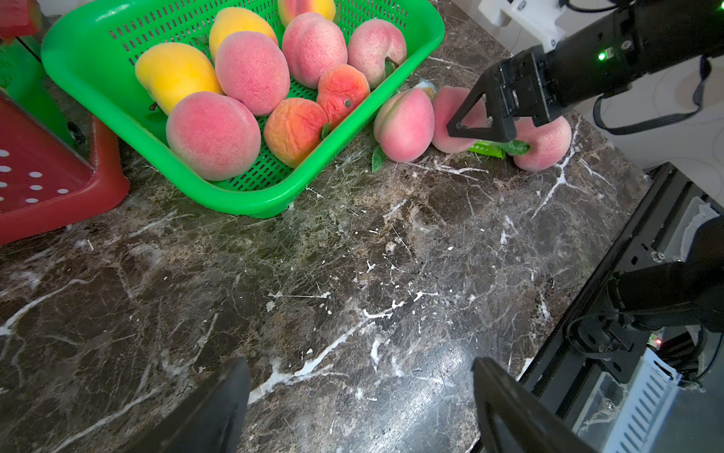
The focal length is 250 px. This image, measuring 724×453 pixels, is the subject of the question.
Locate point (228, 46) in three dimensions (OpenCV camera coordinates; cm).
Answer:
(-13.0, -16.6, 25.2)

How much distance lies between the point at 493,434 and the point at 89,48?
39.8cm

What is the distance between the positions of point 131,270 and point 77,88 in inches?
5.94

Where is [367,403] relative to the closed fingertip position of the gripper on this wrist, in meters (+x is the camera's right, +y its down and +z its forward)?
(0.008, 0.109, 0.146)

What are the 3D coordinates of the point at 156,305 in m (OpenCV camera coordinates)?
(-0.193, 0.072, 0.241)

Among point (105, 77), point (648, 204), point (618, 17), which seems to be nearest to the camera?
point (618, 17)

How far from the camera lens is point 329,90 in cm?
28.9

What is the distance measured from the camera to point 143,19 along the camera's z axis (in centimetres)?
26.3

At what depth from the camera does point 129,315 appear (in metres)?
0.23

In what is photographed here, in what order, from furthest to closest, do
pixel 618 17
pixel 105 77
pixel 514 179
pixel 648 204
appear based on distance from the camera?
pixel 648 204 > pixel 514 179 > pixel 105 77 > pixel 618 17

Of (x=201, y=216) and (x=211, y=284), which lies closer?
(x=211, y=284)

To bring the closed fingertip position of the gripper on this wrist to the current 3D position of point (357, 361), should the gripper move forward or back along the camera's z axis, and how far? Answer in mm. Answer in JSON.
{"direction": "forward", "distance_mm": 158}

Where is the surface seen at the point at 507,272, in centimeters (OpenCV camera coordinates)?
(18.7, 5.7, 32.1)

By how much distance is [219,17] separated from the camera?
29.5 centimetres

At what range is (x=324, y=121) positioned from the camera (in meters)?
0.28

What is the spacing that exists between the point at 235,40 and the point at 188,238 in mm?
195

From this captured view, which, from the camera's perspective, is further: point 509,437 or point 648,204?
point 648,204

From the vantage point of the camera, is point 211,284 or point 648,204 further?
point 648,204

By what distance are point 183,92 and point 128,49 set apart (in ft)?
0.26

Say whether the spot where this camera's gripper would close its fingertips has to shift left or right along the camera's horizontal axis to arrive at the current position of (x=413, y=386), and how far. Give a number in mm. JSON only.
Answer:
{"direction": "right", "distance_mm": 53}

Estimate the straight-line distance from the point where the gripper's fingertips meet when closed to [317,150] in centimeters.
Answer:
17.3

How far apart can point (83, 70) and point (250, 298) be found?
24.3cm

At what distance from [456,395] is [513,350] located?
3.35 inches

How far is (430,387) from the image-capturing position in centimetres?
25.6

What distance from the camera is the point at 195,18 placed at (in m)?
0.30

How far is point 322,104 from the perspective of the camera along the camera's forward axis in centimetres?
29.7

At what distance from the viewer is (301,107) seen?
26.6 cm
